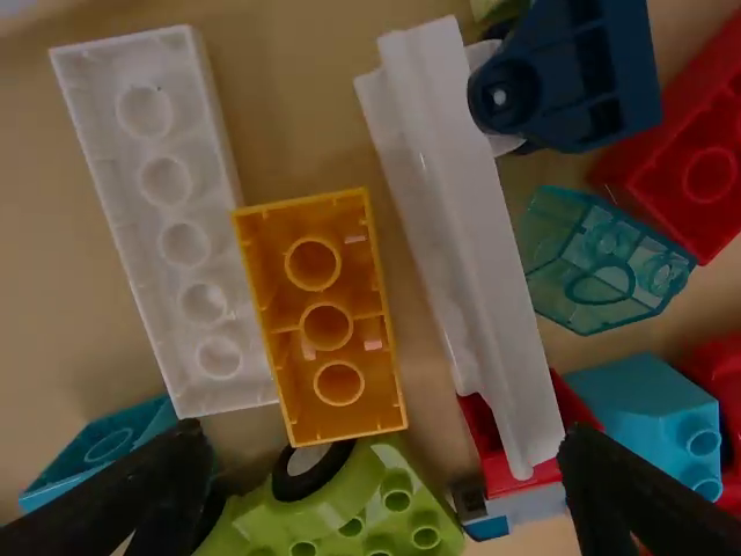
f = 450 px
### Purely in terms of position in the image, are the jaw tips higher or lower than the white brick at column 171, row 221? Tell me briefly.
In the image, the jaw tips appear lower than the white brick at column 171, row 221.

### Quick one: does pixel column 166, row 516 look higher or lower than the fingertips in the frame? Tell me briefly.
Pixel column 166, row 516 is lower in the frame.

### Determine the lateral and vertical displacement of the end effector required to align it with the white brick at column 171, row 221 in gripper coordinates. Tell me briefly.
You'd move 5.3 centimetres left and 3.7 centimetres up.

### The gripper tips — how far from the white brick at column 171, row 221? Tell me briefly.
About 7.5 centimetres.

